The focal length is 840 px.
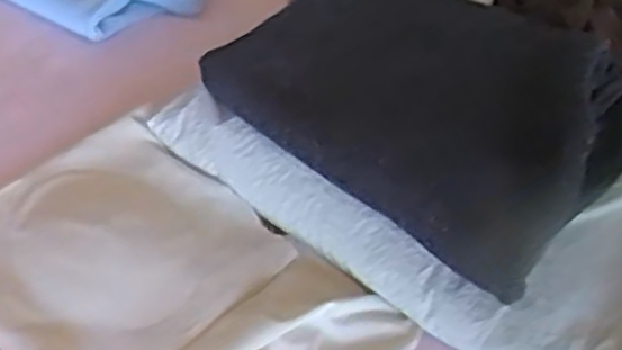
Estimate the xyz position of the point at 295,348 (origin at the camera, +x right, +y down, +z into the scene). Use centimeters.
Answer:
(-0.8, 9.0, 44.0)

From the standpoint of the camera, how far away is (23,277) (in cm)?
43.6

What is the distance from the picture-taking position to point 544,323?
17.70 inches

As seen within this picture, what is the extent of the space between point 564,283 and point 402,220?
0.297 ft

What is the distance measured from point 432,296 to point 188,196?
0.153m

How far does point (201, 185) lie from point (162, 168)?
28mm

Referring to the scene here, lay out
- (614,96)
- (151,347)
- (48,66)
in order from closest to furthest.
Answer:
1. (151,347)
2. (614,96)
3. (48,66)

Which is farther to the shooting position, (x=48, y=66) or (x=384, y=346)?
(x=48, y=66)

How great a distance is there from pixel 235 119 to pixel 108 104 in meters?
0.117

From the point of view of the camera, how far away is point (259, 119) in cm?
49.4

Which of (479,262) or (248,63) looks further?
(248,63)

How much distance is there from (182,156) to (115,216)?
63 millimetres

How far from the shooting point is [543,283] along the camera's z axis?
0.465 metres

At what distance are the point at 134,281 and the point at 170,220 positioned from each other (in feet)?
0.176

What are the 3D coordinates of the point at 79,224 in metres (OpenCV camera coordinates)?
(-0.131, 0.028, 0.465)

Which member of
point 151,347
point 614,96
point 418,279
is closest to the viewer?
point 151,347

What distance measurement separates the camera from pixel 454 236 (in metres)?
0.455

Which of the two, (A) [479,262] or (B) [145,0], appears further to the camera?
(B) [145,0]

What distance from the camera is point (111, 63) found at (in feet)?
2.000

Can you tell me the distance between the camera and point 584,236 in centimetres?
49.3

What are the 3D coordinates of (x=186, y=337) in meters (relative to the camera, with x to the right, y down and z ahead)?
(-0.064, 0.084, 0.428)

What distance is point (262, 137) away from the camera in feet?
1.618

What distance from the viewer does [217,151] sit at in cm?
50.5
